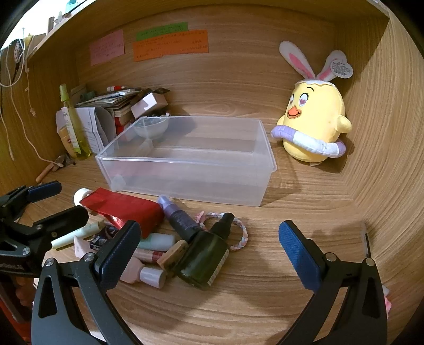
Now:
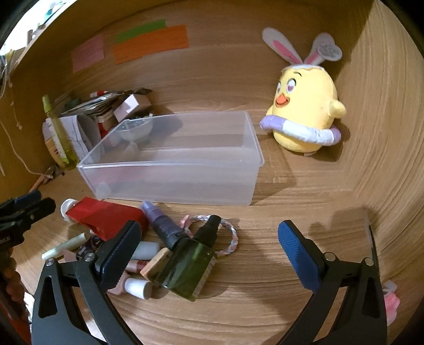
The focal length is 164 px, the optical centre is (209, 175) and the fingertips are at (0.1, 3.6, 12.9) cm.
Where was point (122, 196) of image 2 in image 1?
[136, 189]
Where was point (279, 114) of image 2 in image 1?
[290, 125]
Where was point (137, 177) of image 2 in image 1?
[152, 172]
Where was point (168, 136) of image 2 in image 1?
[182, 135]
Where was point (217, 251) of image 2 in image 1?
[229, 245]
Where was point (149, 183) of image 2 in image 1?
[163, 179]
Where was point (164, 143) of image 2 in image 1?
[178, 142]
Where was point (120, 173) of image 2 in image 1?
[136, 167]
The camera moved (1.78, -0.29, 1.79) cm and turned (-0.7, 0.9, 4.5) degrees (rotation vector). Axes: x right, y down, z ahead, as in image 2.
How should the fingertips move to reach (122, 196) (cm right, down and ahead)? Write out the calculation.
Match in image 1: (136, 189)
Lens distortion: too large to triangulate
Estimated depth ≈ 23.1 cm
Right of the camera ≈ -13.7 cm
Down from the camera ≈ 3.2 cm
Offset = (right, down, depth) − fingertips = (-13.7, 3.2, 23.1) − (0.1, 3.6, 12.9) = (-13.8, -0.4, 10.2) cm
Between the fingers? no
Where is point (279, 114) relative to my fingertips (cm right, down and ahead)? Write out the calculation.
Match in image 1: (290, 125)
Lens distortion: too large to triangulate
Estimated depth ≈ 26.0 cm
Right of the camera ≈ 12.6 cm
Down from the camera ≈ -11.1 cm
Offset = (right, down, depth) − fingertips = (12.6, -11.1, 26.0) − (0.1, 3.6, 12.9) = (12.5, -14.7, 13.1) cm
Between the fingers? no
